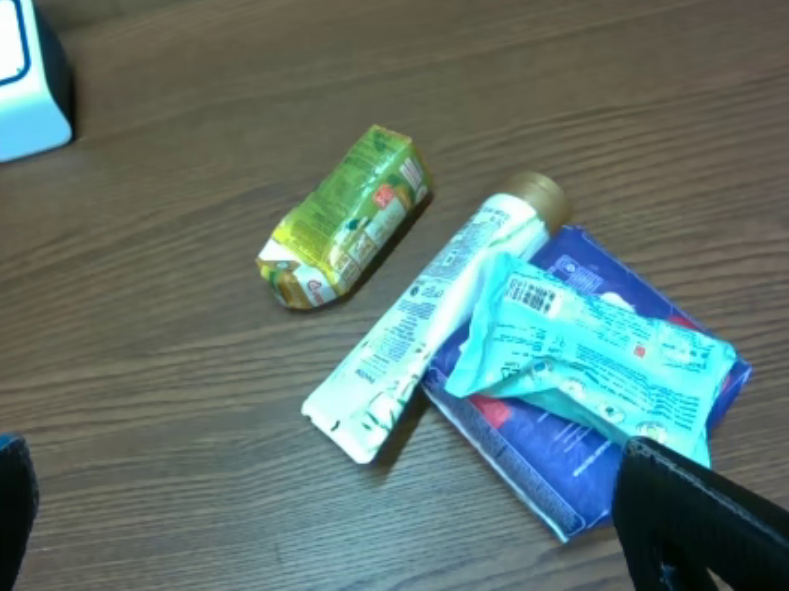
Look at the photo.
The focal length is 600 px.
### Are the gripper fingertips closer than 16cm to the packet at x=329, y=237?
No.

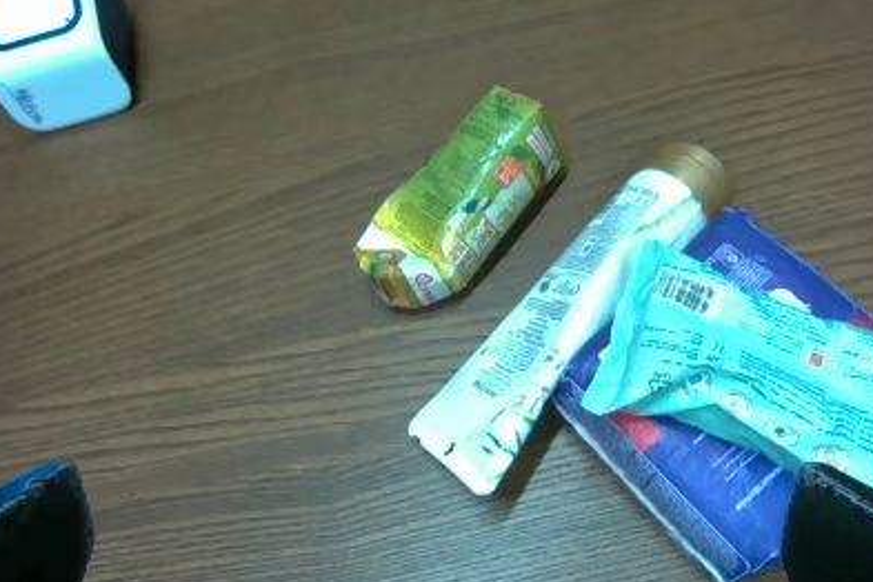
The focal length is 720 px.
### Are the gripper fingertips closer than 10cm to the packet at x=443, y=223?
No.

